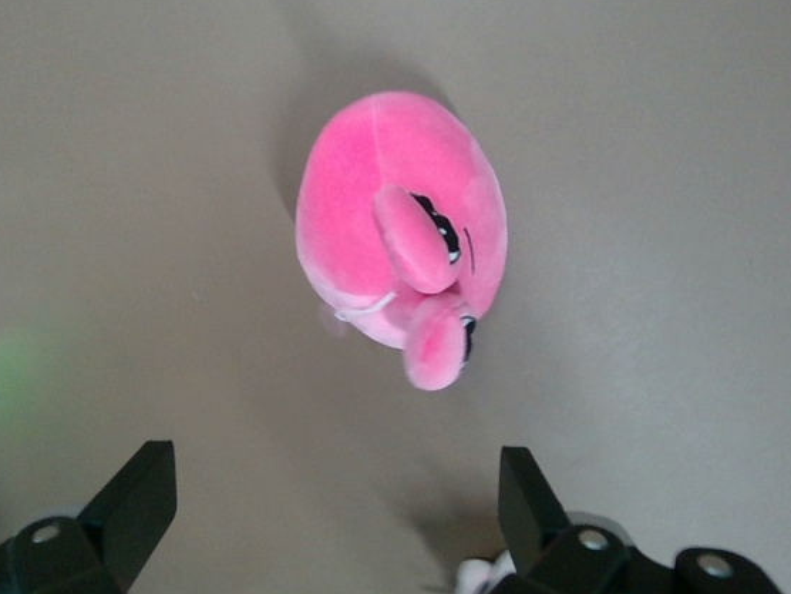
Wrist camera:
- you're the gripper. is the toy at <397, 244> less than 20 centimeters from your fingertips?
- Yes.
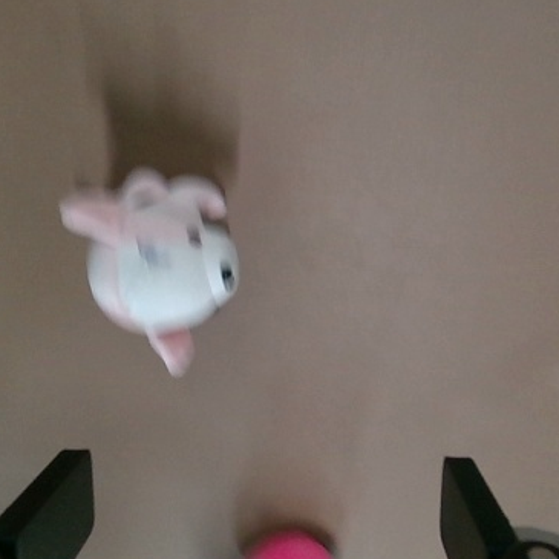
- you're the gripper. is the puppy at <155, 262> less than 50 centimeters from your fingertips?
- Yes.
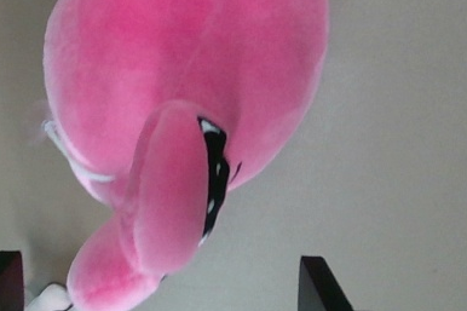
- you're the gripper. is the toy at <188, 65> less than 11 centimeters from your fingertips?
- Yes.
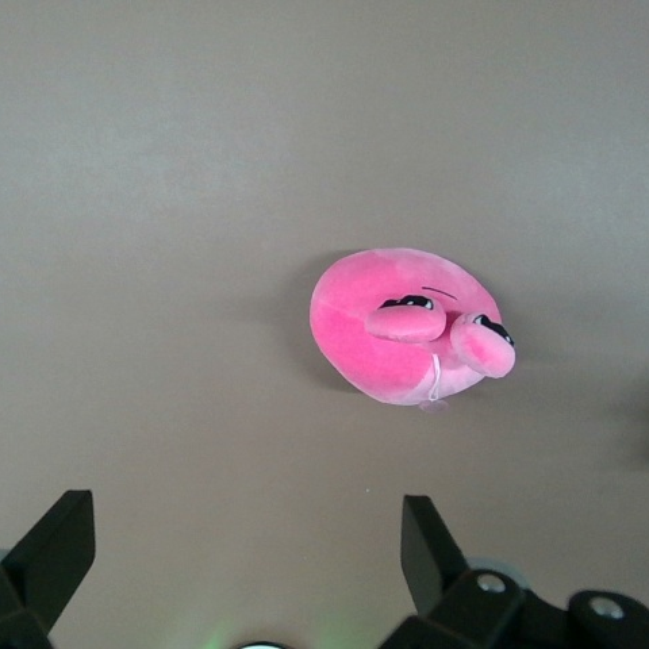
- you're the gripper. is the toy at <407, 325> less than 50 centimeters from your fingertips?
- Yes.
